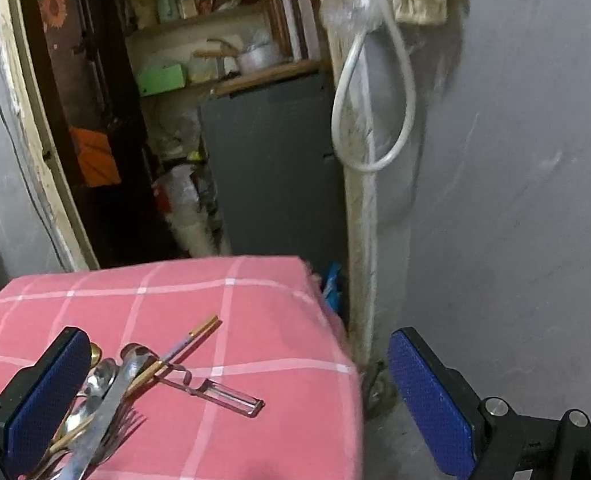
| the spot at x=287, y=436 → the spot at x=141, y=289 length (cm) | 23.7 |
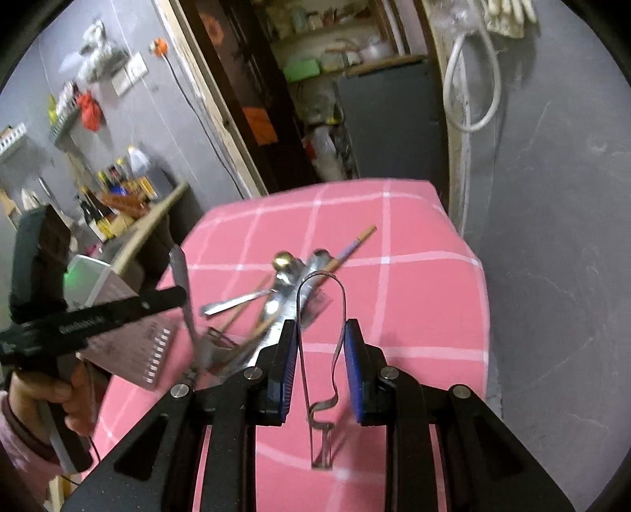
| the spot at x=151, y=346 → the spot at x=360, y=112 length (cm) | 103.3 |
